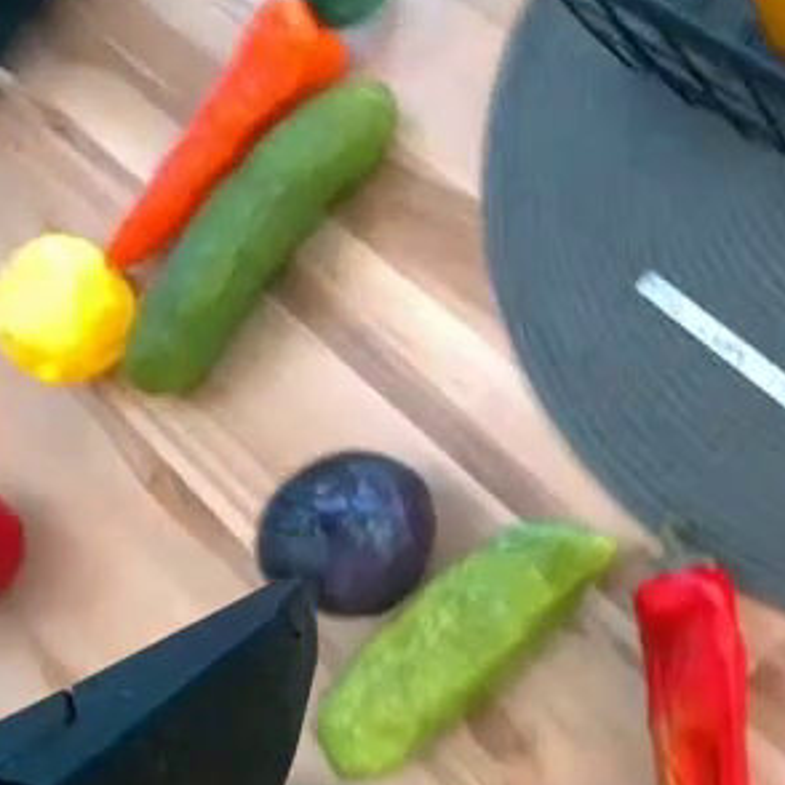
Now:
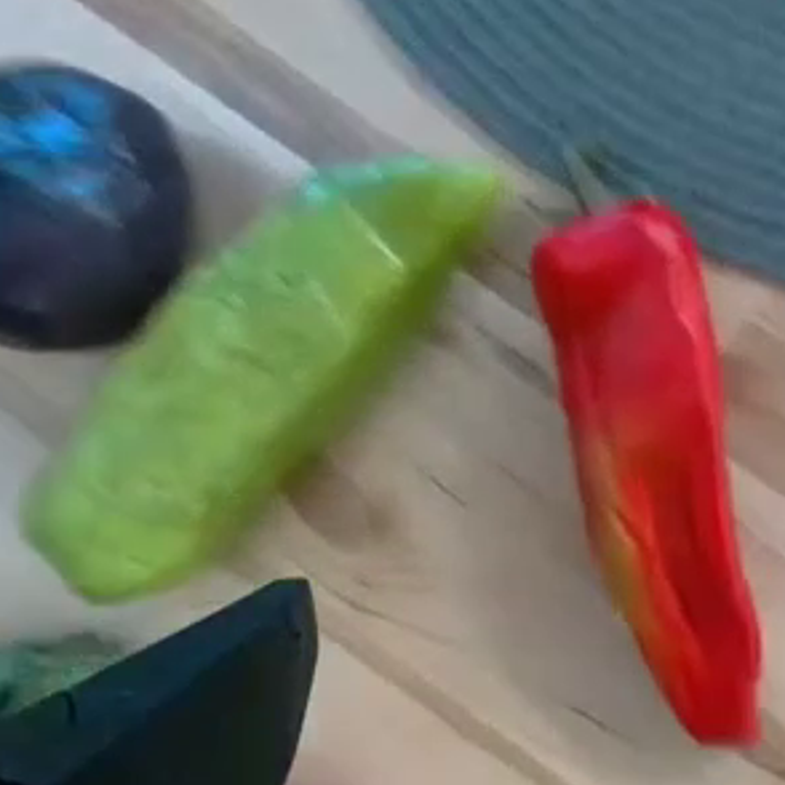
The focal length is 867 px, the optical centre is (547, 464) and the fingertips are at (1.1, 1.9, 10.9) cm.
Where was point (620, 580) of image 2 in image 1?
out of view
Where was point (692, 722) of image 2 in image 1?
out of view
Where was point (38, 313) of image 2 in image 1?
[341, 601]
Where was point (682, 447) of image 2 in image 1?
[715, 732]
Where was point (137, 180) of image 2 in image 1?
[404, 532]
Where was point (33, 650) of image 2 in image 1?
out of view
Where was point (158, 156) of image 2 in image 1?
[419, 516]
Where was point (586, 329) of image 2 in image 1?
[660, 644]
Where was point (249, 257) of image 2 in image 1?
[463, 579]
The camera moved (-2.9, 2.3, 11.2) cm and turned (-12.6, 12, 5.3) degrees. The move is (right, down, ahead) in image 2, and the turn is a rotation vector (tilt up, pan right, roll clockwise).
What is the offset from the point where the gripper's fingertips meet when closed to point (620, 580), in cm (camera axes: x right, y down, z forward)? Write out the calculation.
Match in image 1: out of view, so can't triangulate
Estimated depth ~ 18.5 cm
Right of the camera = (x - centre x) * depth / focal length = (620 - 547) * 18.5 / 867 = 1.6 cm
Down from the camera = (y - centre y) * depth / focal length = (580 - 464) * 18.5 / 867 = 2.5 cm
From the fingertips = (right, down, depth) - fingertips = (1.6, 2.5, 18.5) - (1.1, 1.9, 10.9) = (0.5, 0.6, 7.6) cm
Would the fingertips close on that exact spot? no
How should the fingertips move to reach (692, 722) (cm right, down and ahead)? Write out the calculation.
Match in image 1: out of view, so can't triangulate
Estimated depth ~ 19.0 cm
Right of the camera = (x - centre x) * depth / focal length = (692 - 547) * 19.0 / 867 = 3.2 cm
Down from the camera = (y - centre y) * depth / focal length = (722 - 464) * 19.0 / 867 = 5.7 cm
From the fingertips = (right, down, depth) - fingertips = (3.2, 5.7, 19.0) - (1.1, 1.9, 10.9) = (2.1, 3.8, 8.1) cm
Would the fingertips close on that exact spot? no
